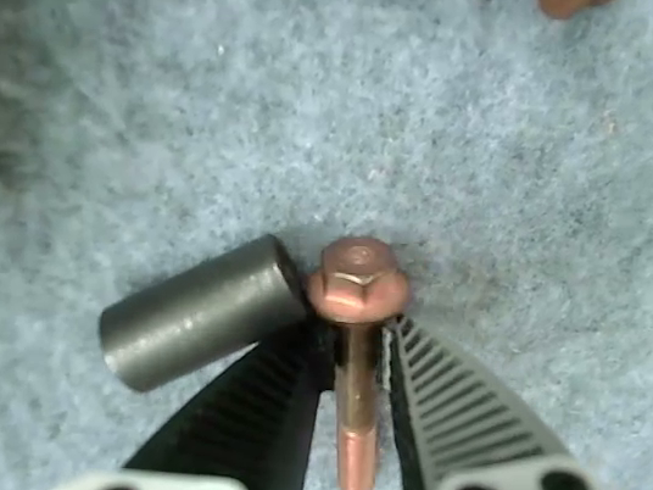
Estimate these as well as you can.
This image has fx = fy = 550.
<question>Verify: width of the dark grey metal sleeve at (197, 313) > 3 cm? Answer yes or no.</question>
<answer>No</answer>
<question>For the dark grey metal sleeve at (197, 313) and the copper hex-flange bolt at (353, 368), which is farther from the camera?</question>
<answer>The copper hex-flange bolt</answer>
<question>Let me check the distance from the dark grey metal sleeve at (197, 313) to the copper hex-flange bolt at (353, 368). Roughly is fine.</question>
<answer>4 cm</answer>
